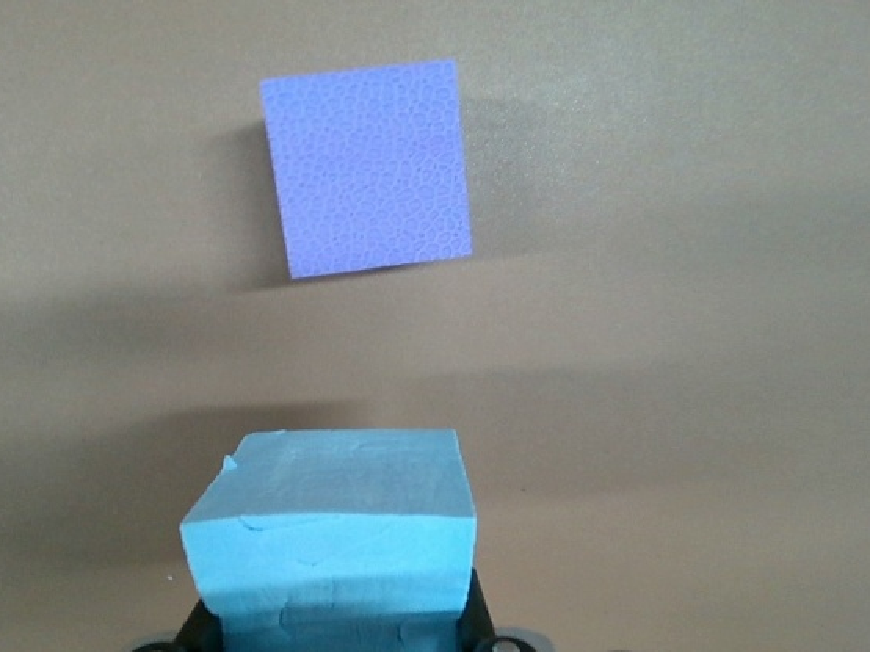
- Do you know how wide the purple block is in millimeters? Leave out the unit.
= 54
